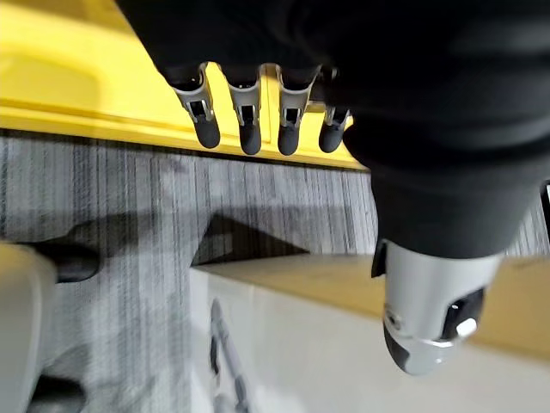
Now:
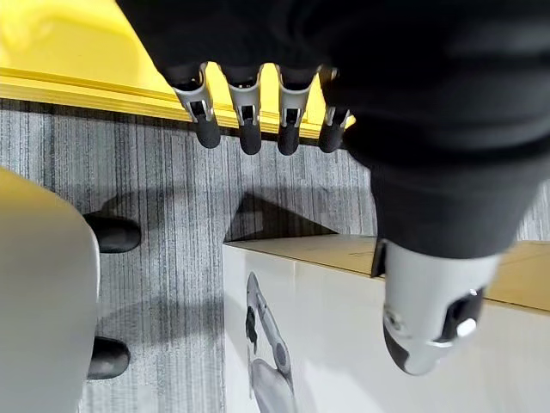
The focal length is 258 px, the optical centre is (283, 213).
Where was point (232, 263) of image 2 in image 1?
[198, 289]
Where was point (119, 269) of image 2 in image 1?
[75, 300]
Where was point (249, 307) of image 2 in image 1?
[213, 337]
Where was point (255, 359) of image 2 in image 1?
[218, 394]
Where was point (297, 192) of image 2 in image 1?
[268, 212]
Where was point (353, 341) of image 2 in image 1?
[310, 369]
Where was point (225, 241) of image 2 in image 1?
[192, 264]
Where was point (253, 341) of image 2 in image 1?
[217, 373]
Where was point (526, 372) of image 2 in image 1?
[464, 400]
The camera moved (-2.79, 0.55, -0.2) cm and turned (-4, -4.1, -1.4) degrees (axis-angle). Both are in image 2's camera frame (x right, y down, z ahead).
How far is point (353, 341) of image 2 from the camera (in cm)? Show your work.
Same point in image 1: (310, 369)
Lens distortion: small
Corrected for the turn = (310, 369) rotated by (4, 4.1, 1.4) degrees = (324, 347)
Parallax in x = 324 − 353 = -29 px
Pixels from centre = 324 − 283 = 41 px
Depth = (focal length × move right − pixels from centre × move ahead) ÷ parallax = (258 × (-2.79) − 41 × (-0.2)) ÷ (-29) = (-719.82 − (-8.2)) ÷ (-29) = -711.62 ÷ (-29) = 24.5 cm
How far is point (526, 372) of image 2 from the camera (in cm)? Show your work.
Same point in image 1: (464, 400)
Lens distortion: small
Corrected for the turn = (464, 400) rotated by (4, 4.1, 1.4) degrees = (479, 387)
Parallax in x = 479 − 526 = -47 px
Pixels from centre = 479 − 283 = 196 px
Depth = (focal length × move right − pixels from centre × move ahead) ÷ parallax = (258 × (-2.79) − 196 × (-0.2)) ÷ (-47) = (-719.82 − (-39.2)) ÷ (-47) = -680.62 ÷ (-47) = 14.5 cm
